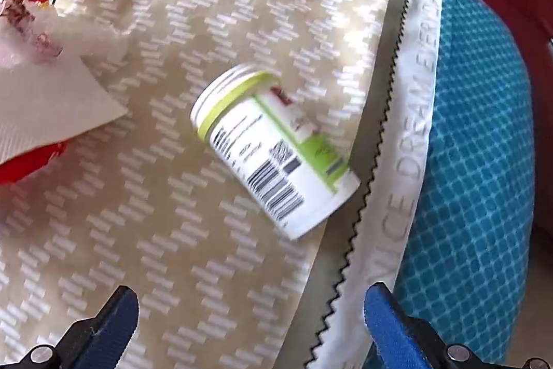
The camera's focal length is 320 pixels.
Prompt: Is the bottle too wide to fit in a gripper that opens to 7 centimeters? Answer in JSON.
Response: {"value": false}

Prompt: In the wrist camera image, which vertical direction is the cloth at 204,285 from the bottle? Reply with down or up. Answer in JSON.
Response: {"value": "down"}

